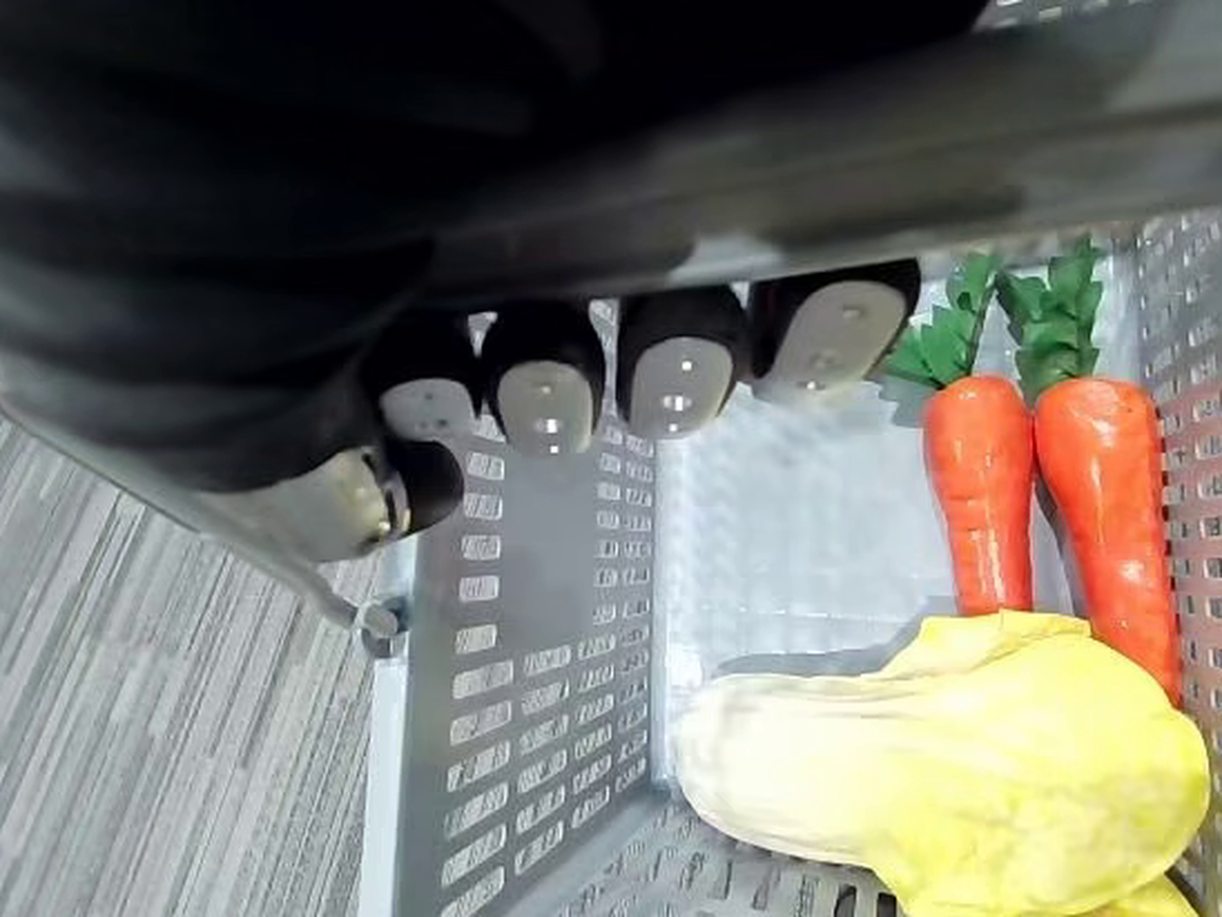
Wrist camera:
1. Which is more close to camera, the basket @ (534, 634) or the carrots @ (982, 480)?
basket
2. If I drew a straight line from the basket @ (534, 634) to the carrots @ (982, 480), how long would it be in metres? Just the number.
0.202
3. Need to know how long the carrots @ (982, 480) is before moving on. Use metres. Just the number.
0.101
